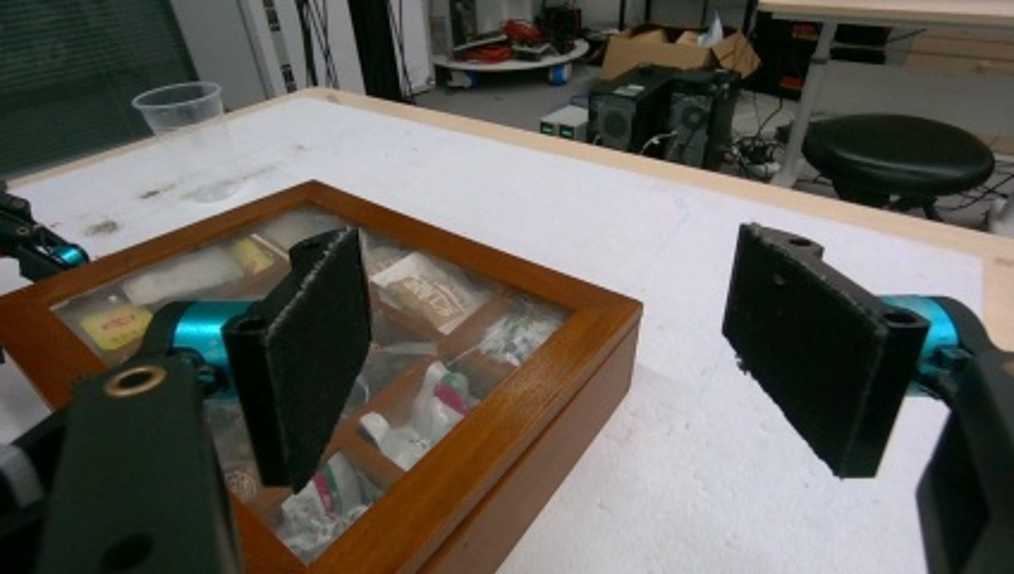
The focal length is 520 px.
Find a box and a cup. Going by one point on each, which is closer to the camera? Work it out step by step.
Box: at (646, 44), depth ≈ 238.7 cm
Cup: at (180, 106), depth ≈ 43.9 cm
Depths: 43.9 < 238.7
Closer to the camera: cup
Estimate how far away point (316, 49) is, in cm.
128.7
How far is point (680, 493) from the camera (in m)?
0.233
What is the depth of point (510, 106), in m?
2.587
